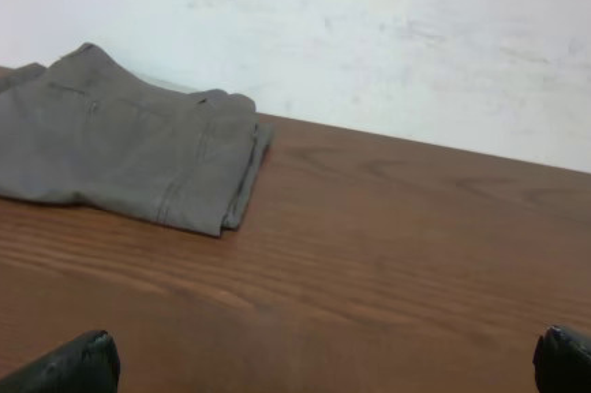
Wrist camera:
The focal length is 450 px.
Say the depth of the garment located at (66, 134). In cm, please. It's about 42.2cm away.
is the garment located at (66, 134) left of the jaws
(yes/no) yes
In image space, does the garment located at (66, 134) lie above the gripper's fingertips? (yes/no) Yes.
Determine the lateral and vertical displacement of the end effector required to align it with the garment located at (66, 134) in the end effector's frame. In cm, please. It's 25.1cm to the left and 6.1cm down.
